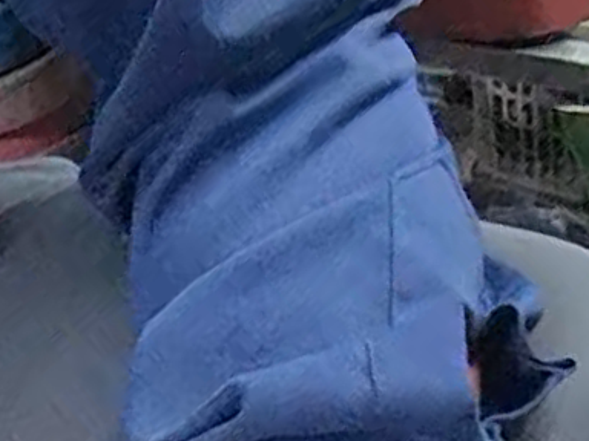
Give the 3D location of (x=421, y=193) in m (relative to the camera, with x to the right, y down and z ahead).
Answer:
(0.034, -0.007, 0.257)

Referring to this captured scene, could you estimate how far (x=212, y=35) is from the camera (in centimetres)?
24.3

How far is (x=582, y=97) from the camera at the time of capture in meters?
0.458

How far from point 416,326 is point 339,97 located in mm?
66

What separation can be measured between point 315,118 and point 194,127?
3.2cm

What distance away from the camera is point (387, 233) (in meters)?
0.244

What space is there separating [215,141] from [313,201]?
3.1 cm

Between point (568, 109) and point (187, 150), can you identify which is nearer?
point (187, 150)

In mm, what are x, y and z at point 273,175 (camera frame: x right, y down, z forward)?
(-5, -12, 245)

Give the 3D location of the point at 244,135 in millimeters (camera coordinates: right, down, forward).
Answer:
(-13, -22, 249)

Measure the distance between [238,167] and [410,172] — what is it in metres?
0.047

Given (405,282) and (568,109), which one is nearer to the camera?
(405,282)

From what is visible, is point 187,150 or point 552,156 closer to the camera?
point 187,150

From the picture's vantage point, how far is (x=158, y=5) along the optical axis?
0.241 metres

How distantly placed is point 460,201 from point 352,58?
2.01 inches

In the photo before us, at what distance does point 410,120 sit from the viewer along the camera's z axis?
27.4cm

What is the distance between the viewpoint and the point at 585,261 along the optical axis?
30.5 cm

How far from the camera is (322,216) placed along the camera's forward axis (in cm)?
24.2

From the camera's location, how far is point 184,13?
0.792 feet

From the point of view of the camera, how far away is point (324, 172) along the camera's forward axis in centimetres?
24.7

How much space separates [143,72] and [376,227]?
75 mm
